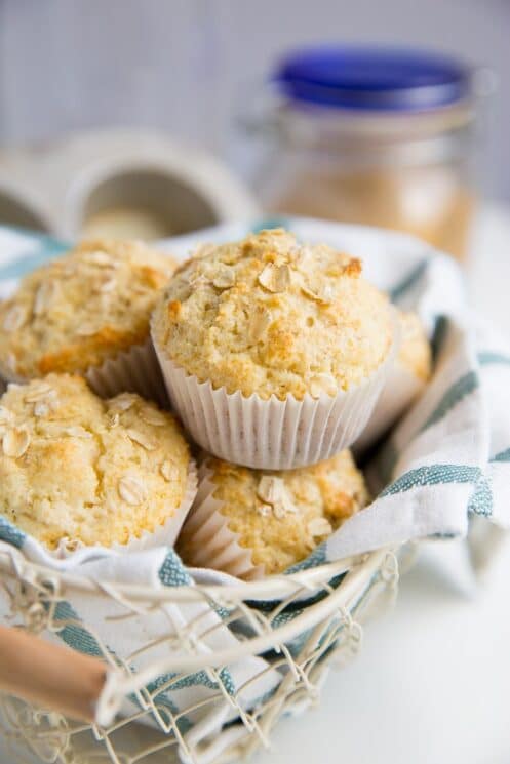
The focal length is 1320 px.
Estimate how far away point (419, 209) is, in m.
0.634
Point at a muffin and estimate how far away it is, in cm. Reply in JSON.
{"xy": [273, 349], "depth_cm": 37.9}
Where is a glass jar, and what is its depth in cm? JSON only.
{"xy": [370, 142], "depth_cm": 62.6}
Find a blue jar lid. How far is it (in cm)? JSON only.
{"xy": [374, 78], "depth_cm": 62.5}
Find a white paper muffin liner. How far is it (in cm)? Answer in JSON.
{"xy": [272, 418], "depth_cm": 38.4}
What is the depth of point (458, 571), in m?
0.447
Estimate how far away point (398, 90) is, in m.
0.606
